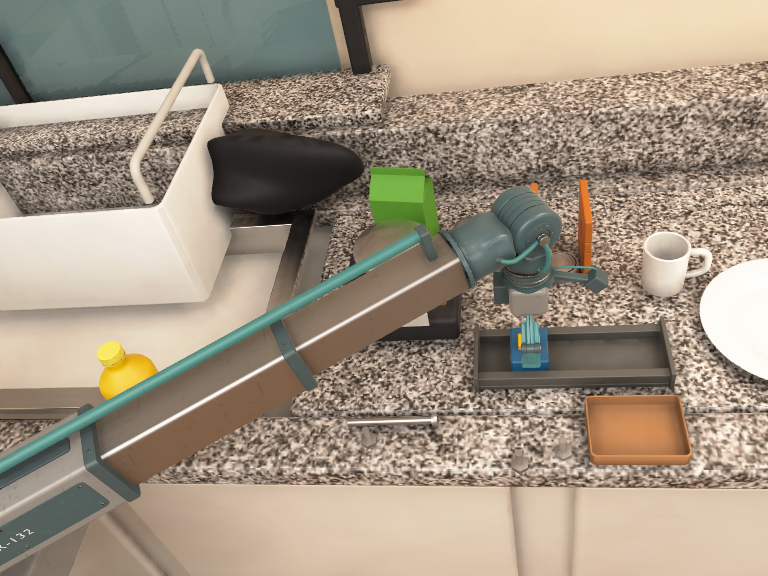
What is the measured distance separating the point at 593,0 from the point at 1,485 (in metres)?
1.260

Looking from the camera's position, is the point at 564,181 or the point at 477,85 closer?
the point at 564,181

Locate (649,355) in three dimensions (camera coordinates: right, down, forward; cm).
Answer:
(40.0, 10.2, 108.7)

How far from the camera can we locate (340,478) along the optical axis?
106.6 centimetres

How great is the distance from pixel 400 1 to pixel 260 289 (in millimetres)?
627

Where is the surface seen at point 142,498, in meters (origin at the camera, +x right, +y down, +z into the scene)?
(-0.433, 0.377, 1.292)

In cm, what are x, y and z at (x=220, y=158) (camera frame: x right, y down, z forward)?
(-31.1, -24.6, 137.1)

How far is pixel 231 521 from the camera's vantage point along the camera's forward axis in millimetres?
1322

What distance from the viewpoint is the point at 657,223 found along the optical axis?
4.249 feet

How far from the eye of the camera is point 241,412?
870 millimetres

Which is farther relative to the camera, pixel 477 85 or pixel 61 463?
pixel 477 85

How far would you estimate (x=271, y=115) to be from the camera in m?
1.437

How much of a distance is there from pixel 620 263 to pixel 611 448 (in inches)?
14.62

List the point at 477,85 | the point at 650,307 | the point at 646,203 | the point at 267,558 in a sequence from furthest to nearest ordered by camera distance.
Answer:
1. the point at 477,85
2. the point at 267,558
3. the point at 646,203
4. the point at 650,307

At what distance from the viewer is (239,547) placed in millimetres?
1403

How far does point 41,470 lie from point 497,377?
624mm

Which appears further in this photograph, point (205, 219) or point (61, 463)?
point (205, 219)

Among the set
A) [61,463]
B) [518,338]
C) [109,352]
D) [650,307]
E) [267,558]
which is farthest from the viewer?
[267,558]

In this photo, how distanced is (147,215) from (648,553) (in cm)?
102.9

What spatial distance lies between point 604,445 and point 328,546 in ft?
1.982

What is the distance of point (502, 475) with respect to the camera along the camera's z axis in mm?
1013

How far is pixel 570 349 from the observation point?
1120mm

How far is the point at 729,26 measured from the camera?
137.6cm
